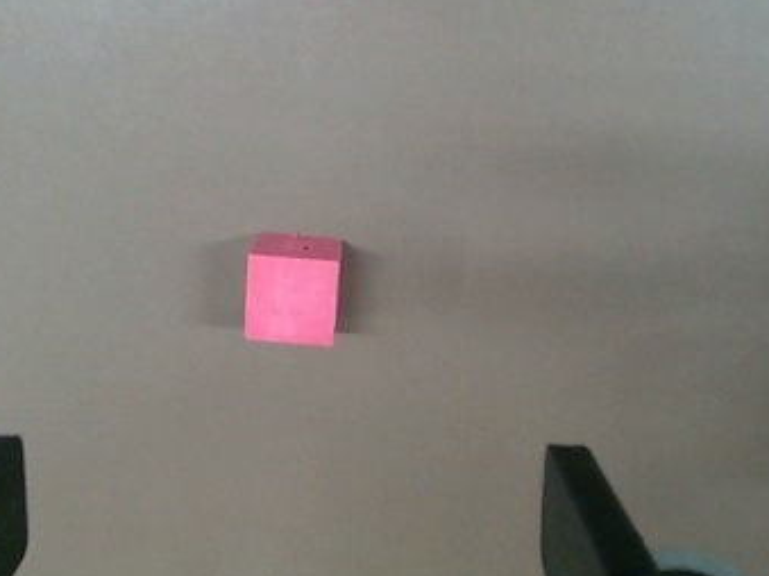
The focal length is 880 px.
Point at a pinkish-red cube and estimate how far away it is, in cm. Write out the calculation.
Pixel: (291, 266)
Edges: (288, 341), (296, 234)
Size in pixels = sqrt((296 - 288)**2 + (341 - 234)**2) = 107 px
True size ~ 7.3 cm
Distance from the camera = focal length * true size / size in pixels = 880 * 7.3 / 107 = 60.0 cm
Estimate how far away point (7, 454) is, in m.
0.156
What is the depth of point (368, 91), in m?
0.616
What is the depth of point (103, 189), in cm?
63.2
